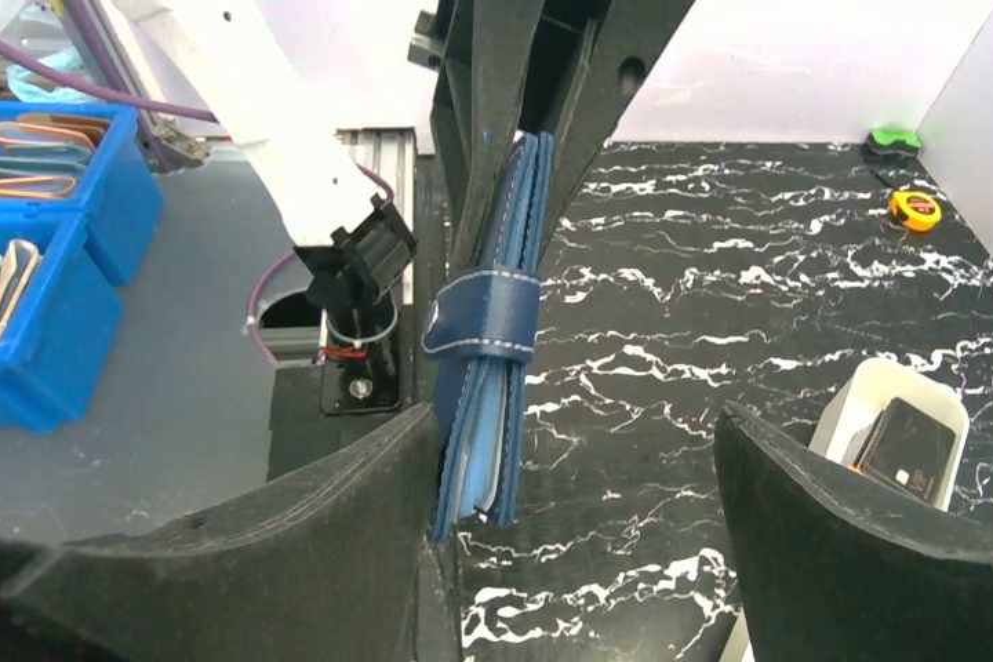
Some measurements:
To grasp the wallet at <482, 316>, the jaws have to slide left.
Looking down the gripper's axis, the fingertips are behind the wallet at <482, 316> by 0.01 meters.
